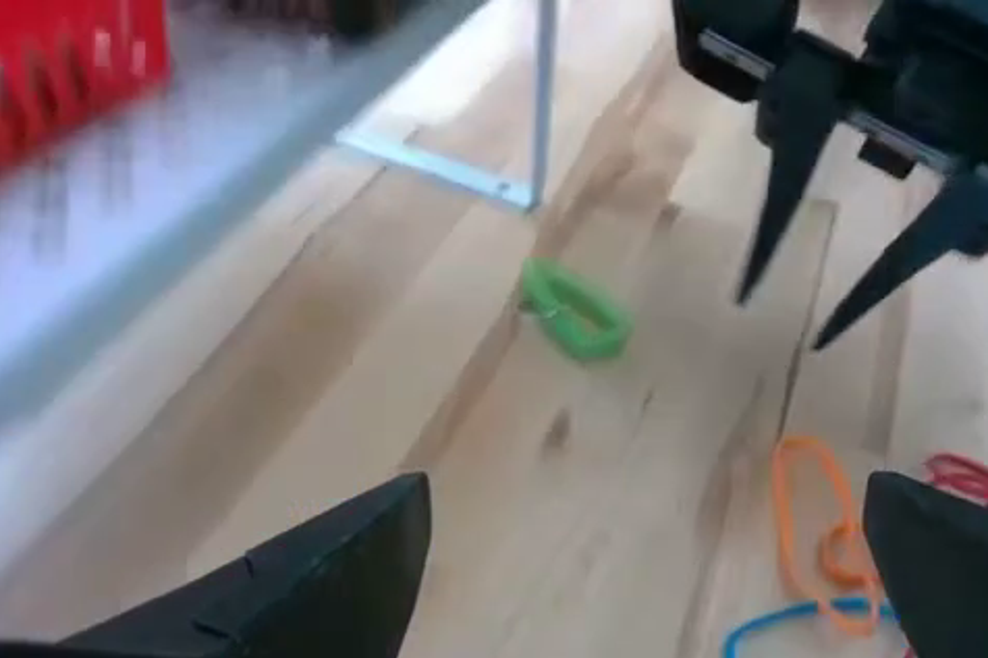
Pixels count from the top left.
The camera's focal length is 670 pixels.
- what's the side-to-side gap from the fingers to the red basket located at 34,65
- Left by 11.6 cm
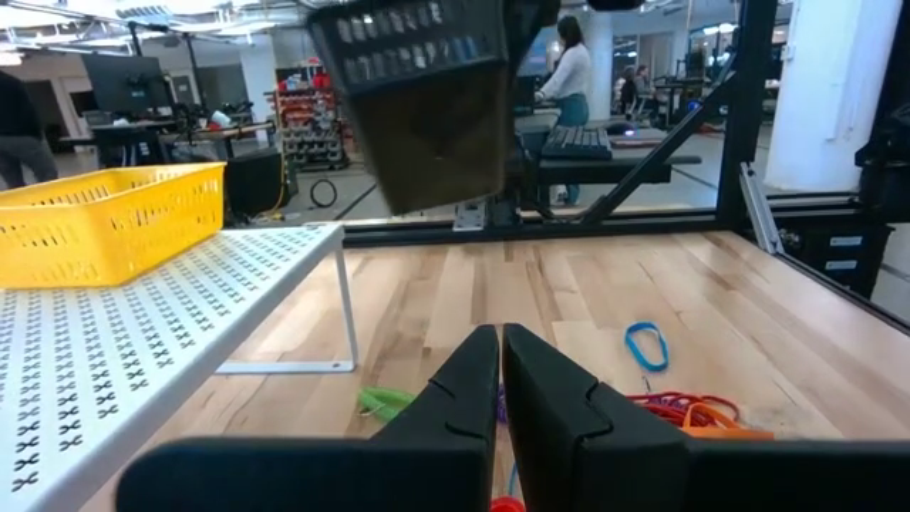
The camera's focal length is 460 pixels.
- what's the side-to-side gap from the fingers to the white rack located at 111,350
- Left by 17.5 cm
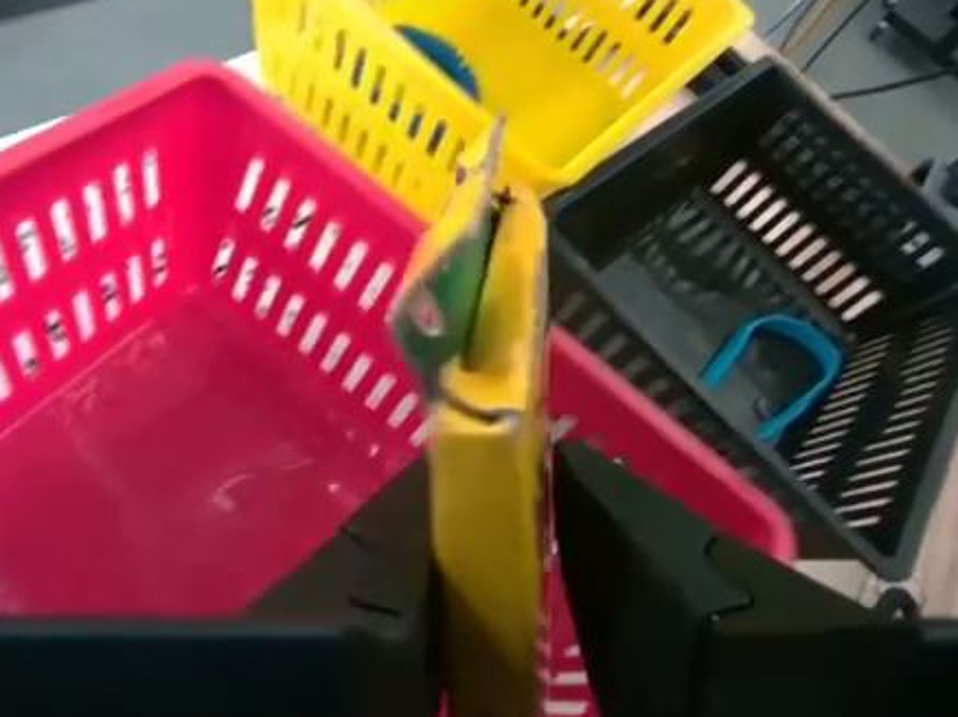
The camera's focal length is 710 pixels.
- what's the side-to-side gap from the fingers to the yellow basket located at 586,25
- Right by 4.7 cm
